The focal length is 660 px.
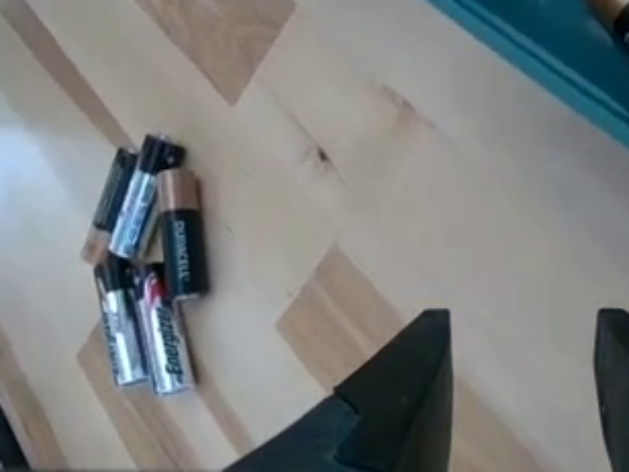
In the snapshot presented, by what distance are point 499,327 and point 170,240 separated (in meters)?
0.13

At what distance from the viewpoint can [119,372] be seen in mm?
270

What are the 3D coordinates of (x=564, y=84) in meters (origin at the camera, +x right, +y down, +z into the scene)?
(0.038, -0.023, 0.095)

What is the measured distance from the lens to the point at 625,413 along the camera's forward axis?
0.277ft

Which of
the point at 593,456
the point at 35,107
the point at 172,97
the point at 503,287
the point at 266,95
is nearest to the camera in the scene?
the point at 593,456

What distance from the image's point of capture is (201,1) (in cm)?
28.4

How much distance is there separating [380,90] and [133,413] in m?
0.16

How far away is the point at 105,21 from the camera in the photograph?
0.33m

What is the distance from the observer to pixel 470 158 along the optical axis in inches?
7.70

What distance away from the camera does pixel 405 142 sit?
21.2cm

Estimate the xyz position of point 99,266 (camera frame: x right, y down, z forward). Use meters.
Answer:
(-0.082, 0.012, 0.285)

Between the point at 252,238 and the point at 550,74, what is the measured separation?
0.17m

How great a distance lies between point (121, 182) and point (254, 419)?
109mm

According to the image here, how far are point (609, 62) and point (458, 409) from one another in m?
0.11

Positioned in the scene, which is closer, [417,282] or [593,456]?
[593,456]

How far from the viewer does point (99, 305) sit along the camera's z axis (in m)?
0.30

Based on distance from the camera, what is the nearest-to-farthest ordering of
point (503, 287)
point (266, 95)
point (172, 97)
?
point (503, 287)
point (266, 95)
point (172, 97)

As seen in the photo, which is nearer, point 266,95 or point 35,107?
point 266,95

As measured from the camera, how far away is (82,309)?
0.31 m

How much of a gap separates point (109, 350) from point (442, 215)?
14.7 centimetres

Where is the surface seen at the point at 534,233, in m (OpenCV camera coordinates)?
(0.062, -0.001, 0.180)

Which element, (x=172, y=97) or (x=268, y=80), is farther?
(x=172, y=97)

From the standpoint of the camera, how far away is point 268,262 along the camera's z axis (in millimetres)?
245
